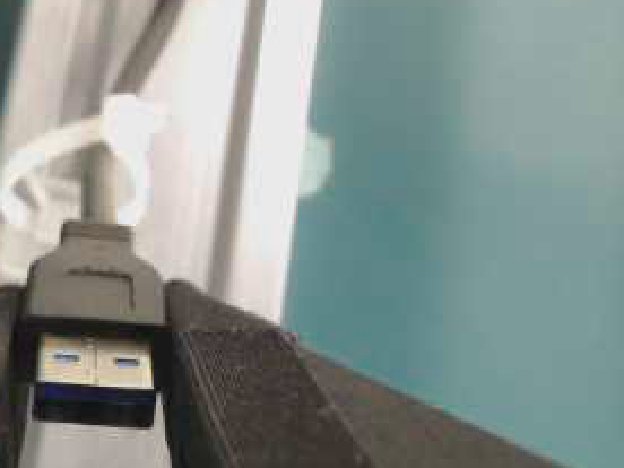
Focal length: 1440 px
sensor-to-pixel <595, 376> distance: 12.3 in
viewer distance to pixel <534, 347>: 12.2 in
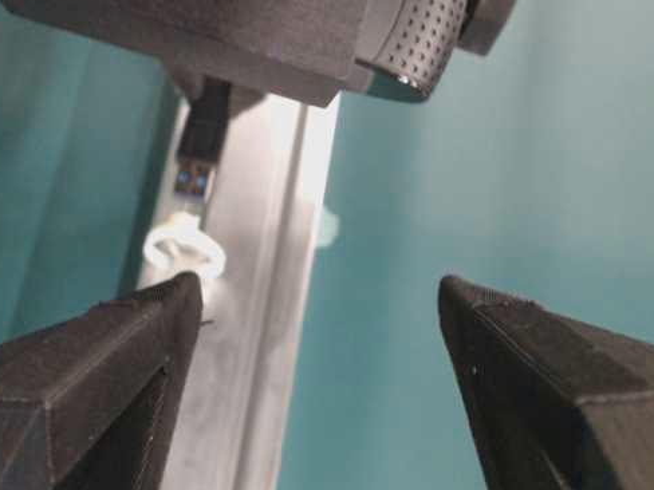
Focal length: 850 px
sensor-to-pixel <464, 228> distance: 14.1 in
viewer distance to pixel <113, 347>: 4.2 in
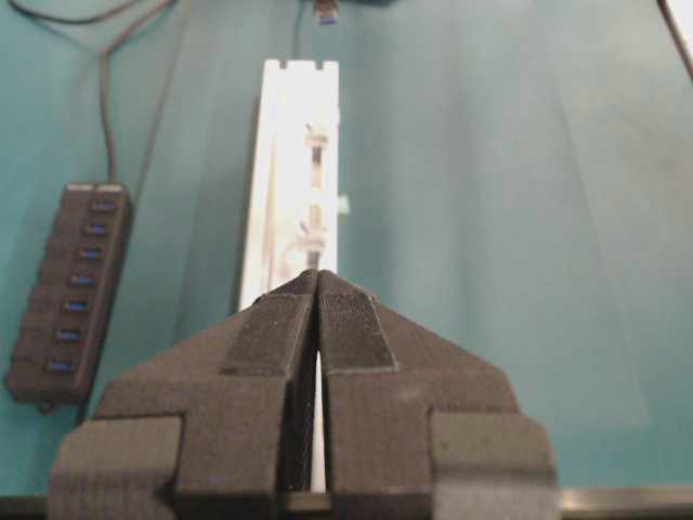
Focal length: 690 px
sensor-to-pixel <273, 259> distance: 18.1 in
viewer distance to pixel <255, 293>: 17.3 in
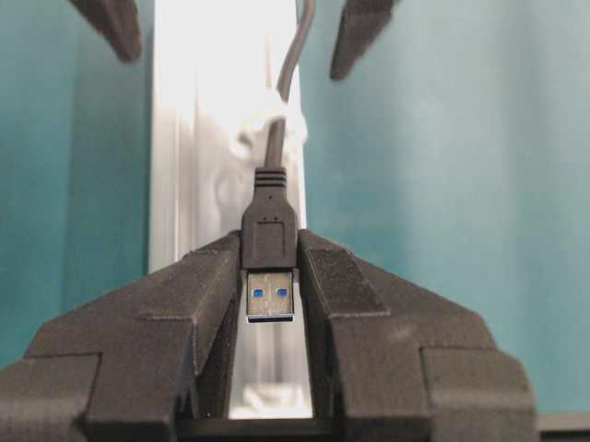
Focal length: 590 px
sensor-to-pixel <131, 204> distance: 9.9 in
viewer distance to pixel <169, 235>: 8.9 in
